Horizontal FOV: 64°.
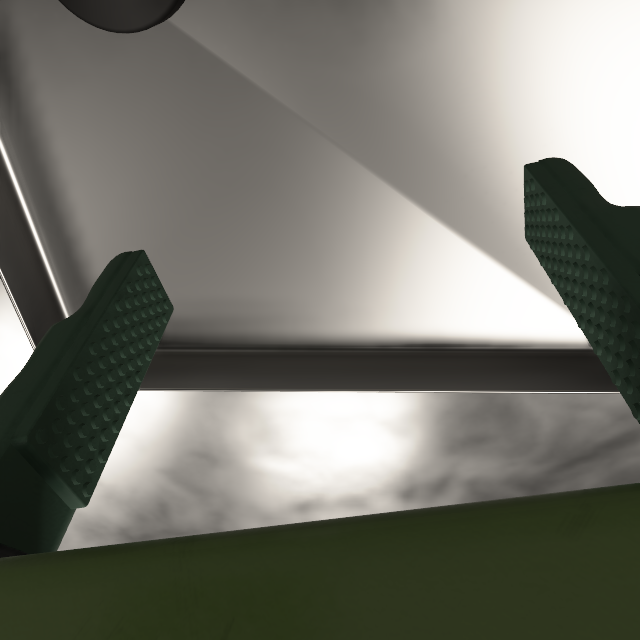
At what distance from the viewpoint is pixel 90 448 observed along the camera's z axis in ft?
0.355

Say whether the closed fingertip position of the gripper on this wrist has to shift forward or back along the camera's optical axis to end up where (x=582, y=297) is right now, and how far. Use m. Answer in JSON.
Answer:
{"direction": "back", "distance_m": 0.040}

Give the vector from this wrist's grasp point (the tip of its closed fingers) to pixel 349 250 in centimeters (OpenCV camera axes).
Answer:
(1.2, -1.4, 11.7)

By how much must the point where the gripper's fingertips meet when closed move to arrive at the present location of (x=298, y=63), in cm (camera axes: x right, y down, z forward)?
(-1.2, -8.4, 6.6)

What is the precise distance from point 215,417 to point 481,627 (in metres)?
0.319

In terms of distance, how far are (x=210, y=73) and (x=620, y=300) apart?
0.621 feet

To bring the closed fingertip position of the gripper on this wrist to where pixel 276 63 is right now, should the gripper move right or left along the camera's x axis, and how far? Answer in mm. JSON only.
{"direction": "left", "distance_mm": 21}

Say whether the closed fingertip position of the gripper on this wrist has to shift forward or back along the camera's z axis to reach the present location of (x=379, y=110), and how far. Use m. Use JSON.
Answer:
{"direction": "forward", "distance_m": 0.076}

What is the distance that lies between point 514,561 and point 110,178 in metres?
0.247

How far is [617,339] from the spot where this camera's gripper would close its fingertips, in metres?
0.078

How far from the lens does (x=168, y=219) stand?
25.5 cm

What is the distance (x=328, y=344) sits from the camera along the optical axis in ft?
0.981

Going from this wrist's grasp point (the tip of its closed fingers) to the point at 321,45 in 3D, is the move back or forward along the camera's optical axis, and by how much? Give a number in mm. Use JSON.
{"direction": "forward", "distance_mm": 62}

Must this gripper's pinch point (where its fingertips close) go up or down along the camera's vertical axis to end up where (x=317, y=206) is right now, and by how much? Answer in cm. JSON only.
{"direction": "up", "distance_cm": 3.3}

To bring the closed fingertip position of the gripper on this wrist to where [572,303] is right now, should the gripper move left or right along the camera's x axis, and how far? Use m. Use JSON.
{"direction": "right", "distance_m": 0.051}

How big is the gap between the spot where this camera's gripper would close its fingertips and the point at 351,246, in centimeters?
11.8

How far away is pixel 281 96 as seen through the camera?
0.219 m

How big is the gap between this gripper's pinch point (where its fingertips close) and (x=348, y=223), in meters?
0.112

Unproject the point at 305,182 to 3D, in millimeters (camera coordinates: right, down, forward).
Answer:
(-7, -64, 241)

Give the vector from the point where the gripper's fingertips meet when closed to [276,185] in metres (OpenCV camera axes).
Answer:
(-0.024, -0.042, 0.098)
